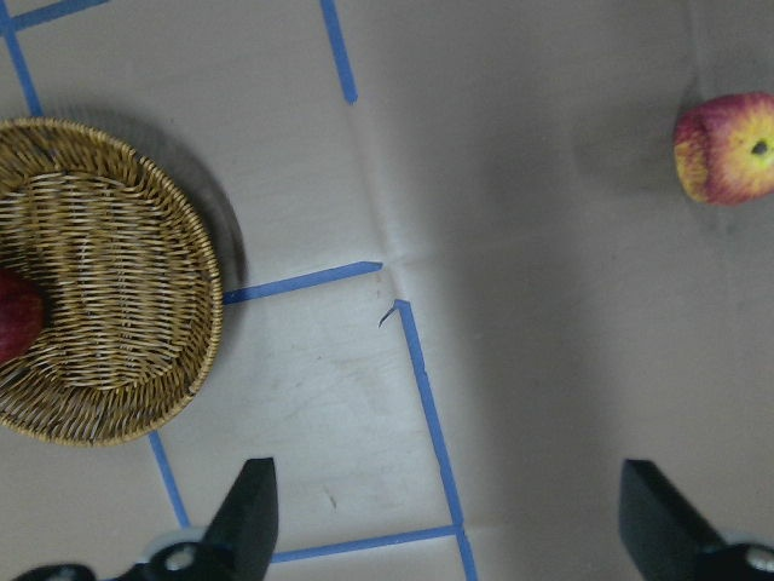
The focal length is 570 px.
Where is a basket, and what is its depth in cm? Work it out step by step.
Position in the image: (98, 226)
Edges: (111, 137), (111, 443)
Apparent span = 443 - 137 = 306 px
True span: about 22.9 cm
Depth = focal length * true span / apparent span = 570 * 22.9 / 306 = 42.7 cm
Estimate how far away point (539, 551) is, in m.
0.47
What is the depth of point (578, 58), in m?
0.38
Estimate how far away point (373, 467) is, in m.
0.47
